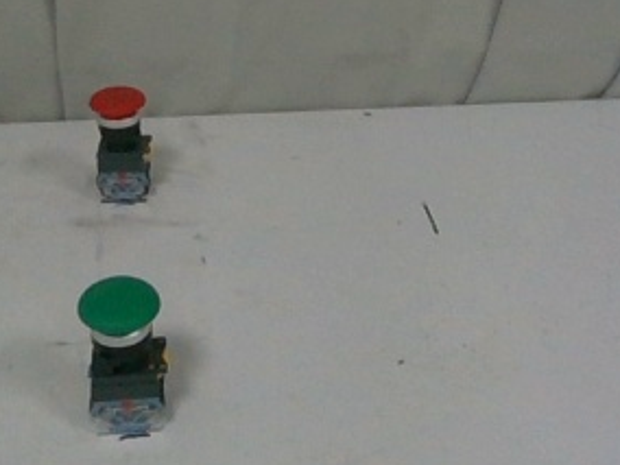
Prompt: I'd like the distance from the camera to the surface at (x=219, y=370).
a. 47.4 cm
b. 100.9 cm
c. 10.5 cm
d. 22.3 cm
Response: a. 47.4 cm

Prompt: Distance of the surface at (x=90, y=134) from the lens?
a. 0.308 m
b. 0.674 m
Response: b. 0.674 m

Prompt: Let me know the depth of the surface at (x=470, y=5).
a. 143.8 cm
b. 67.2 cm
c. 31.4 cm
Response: b. 67.2 cm

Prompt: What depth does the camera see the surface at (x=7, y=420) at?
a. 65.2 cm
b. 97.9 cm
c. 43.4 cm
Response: c. 43.4 cm

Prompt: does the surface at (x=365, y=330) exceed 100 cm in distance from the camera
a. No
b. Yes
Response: a. No

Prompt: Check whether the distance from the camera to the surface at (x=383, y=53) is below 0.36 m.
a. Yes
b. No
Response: b. No

